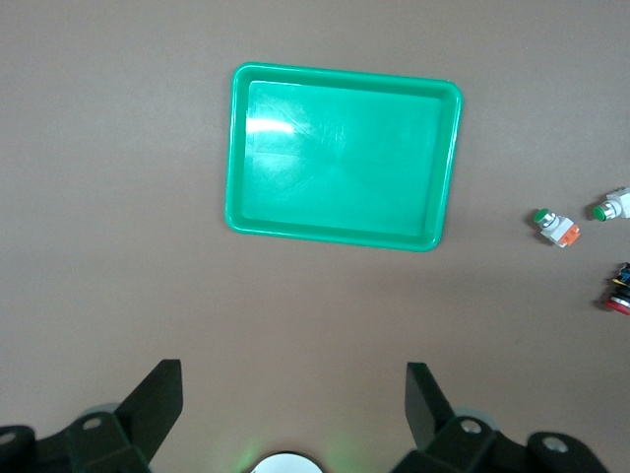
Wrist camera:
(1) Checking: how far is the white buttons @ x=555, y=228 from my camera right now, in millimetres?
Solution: 576 millimetres.
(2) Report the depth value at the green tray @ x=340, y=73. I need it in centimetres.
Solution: 55.0 centimetres.
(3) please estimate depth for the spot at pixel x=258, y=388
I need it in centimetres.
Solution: 67.8 centimetres.
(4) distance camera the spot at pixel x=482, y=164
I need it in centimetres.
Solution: 58.8 centimetres.
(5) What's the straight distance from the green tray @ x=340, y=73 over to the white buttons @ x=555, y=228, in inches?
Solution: 15.7 inches.
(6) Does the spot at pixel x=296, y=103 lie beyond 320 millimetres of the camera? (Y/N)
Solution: Y.
